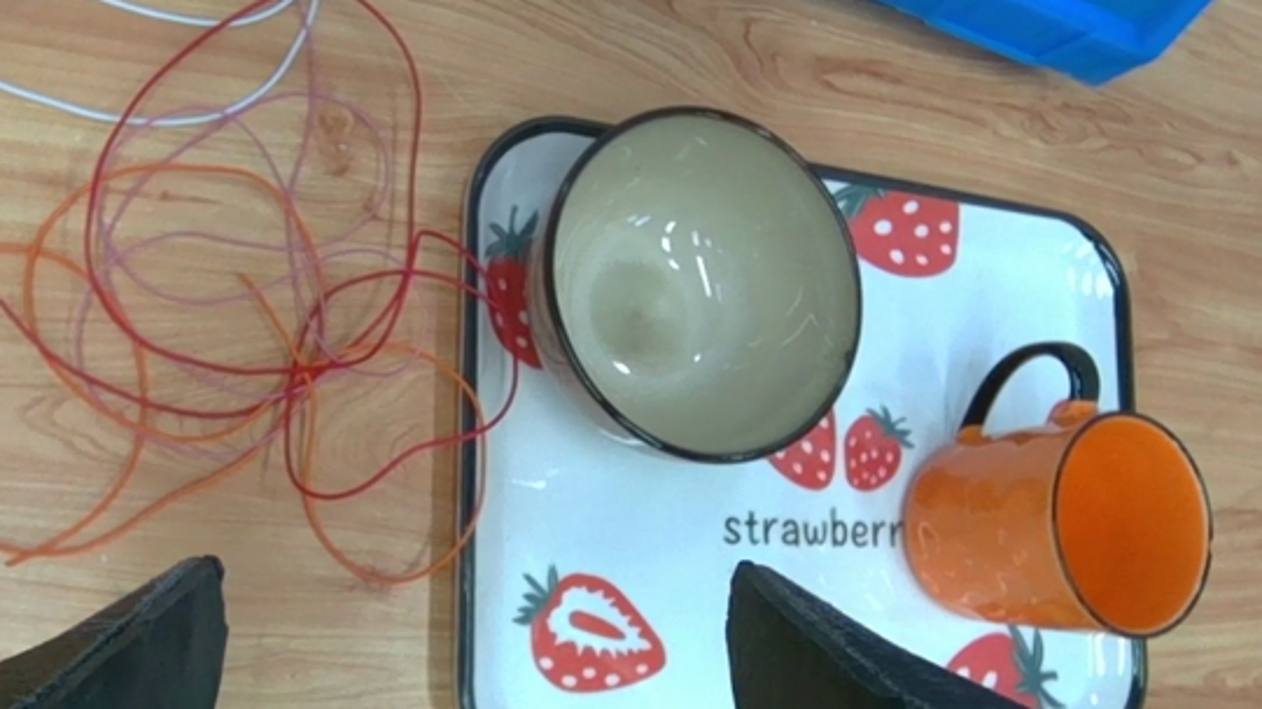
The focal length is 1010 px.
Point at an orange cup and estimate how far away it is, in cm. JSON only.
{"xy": [1104, 507], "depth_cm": 43.1}
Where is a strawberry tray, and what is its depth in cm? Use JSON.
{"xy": [614, 537], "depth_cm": 41.0}
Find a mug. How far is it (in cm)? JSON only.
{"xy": [691, 264], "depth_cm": 41.1}
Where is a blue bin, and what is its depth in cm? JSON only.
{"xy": [1076, 5], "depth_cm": 45.8}
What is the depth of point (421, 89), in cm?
39.7
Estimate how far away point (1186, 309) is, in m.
0.546
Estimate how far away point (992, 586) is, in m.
0.420
